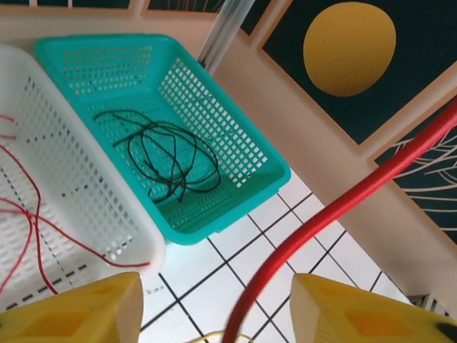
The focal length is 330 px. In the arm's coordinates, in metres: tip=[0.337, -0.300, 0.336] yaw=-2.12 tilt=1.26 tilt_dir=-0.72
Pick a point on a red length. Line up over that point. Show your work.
Red length: at (338, 209)
Going straight down, the gripper lands at: (216, 288)
Error right in the image ~ 0.006 m
Error up in the image ~ 0.001 m
Image right, in the arm's axes = (cos(yaw), sin(yaw)) = (cos(-2.12), sin(-2.12)) = (-0.522, -0.853)
Image up, in the arm's axes = (-sin(yaw), cos(yaw)) = (0.853, -0.522)
Move = error right * image right + error up * image up = 0.006 * (-0.522, -0.853) + 0.001 * (0.853, -0.522) = (-0.002, -0.006) m
Target = tip + move = (0.337, -0.300) + (-0.002, -0.006) = (0.335, -0.306) m
Distance to move = sqrt((-0.002)**2 + (-0.006)**2) = 0.006 m
Lined up already (within 0.02 m)? 0.006 < 0.02, so yes
